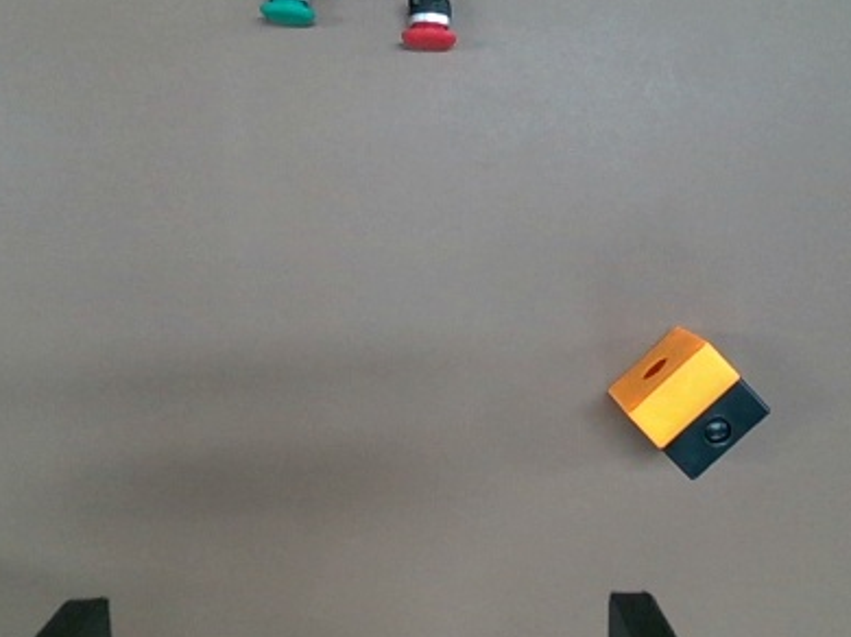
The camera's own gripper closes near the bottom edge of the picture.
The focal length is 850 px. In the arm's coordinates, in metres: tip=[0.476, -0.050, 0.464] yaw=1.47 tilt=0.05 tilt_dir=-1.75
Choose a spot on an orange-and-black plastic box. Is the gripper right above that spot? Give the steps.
Orange-and-black plastic box: pixel (688, 400)
Where the gripper would land: (431, 310)
Offset right in the image ≈ 0.174 m
Offset up in the image ≈ -0.053 m
Image right, in the arm's axes = (cos(yaw), sin(yaw)) = (cos(1.47), sin(1.47)) = (0.101, 0.995)
Image up, in the arm's axes = (-sin(yaw), cos(yaw)) = (-0.995, 0.101)
Move = offset right * image right + offset up * image up = 0.174 * (0.101, 0.995) + (-0.053) * (-0.995, 0.101) = (0.070, 0.168) m
Goal = tip + move = (0.476, -0.050) + (0.070, 0.168) = (0.546, 0.118) m
Length of the move = sqrt(0.070^2 + 0.168^2) = 0.182 m
Lined up (within 0.02 m)? 0.182 >= 0.02, so no
